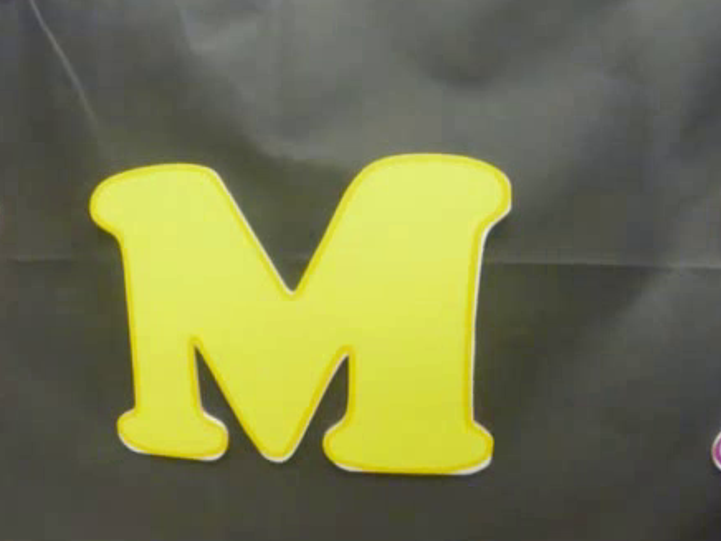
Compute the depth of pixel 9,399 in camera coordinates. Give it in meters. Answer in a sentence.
It's about 0.440 m away.
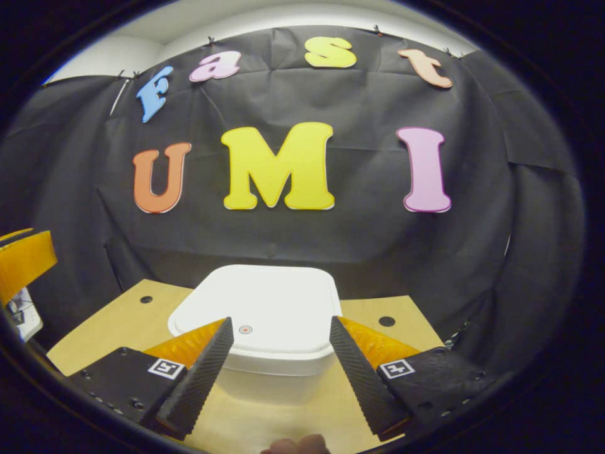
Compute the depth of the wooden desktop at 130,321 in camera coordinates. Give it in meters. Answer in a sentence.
It's about 0.394 m away.
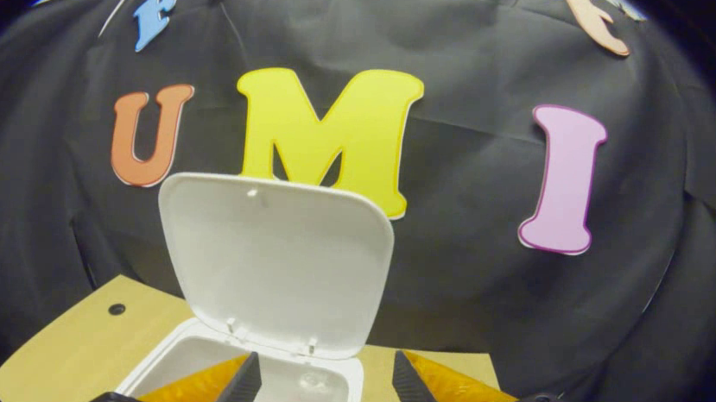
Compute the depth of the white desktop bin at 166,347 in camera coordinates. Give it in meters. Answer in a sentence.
It's about 0.185 m away.
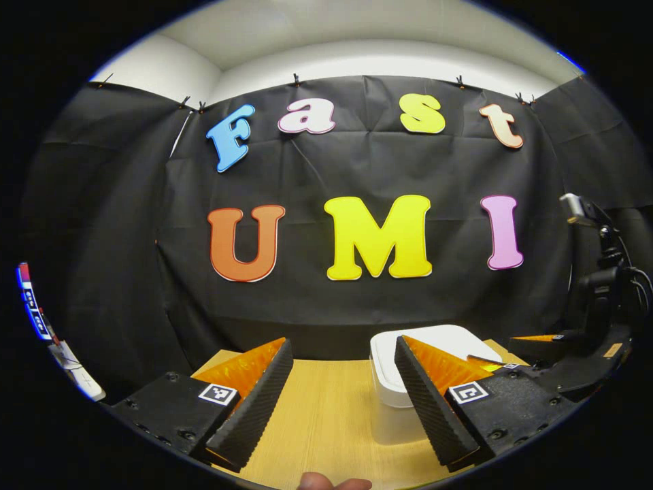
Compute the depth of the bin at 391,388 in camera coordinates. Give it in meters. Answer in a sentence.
It's about 0.236 m away.
